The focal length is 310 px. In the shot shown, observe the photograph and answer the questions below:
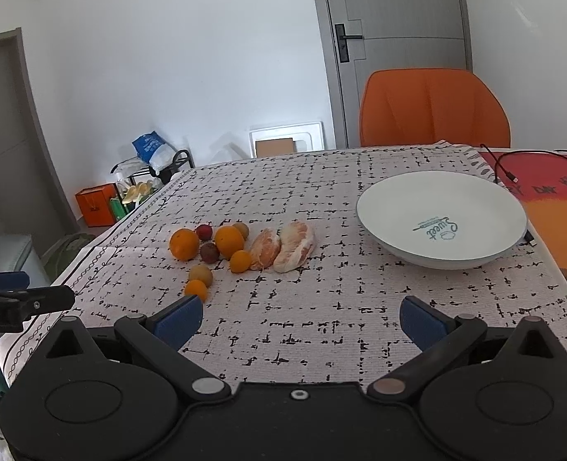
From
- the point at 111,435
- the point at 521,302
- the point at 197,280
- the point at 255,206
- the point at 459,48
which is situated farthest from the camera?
the point at 459,48

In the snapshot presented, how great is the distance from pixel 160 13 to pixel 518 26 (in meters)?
2.03

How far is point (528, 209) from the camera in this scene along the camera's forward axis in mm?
343

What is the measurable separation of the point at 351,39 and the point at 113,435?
186.3 centimetres

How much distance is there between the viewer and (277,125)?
6.074 feet

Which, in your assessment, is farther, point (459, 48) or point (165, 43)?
point (165, 43)

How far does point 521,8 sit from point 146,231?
1461mm

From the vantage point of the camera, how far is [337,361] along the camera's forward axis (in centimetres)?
22.7

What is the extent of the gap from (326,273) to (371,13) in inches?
66.65

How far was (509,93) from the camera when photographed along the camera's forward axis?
1029 millimetres

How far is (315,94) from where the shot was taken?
5.572 ft

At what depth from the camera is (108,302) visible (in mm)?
335

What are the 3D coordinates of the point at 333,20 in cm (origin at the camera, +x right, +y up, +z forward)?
(26.6, 118.7, 143.3)

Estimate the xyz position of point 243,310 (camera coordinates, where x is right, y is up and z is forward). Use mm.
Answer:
(-40, -79, 296)

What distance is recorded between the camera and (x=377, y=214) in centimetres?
36.2

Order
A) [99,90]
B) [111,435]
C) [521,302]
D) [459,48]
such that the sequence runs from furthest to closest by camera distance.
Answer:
[99,90] > [459,48] > [521,302] > [111,435]

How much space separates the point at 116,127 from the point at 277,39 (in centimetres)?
139.1

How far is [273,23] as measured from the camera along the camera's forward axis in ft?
4.94

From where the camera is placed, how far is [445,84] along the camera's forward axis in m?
0.77

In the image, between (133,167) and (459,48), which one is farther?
(133,167)

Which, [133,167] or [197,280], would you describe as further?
[133,167]

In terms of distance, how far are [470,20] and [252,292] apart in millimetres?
1863

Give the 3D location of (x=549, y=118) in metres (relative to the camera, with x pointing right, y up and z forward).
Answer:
(0.967, 0.408, 0.755)
